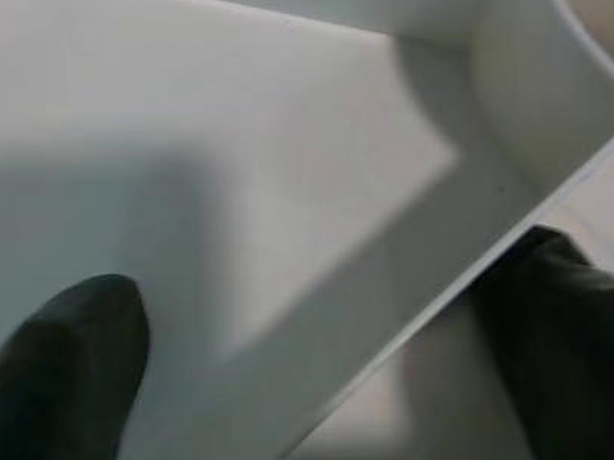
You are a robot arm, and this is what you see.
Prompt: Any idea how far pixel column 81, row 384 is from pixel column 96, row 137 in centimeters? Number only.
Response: 7

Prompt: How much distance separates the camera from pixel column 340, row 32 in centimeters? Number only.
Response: 13

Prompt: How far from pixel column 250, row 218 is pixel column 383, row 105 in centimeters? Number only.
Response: 3

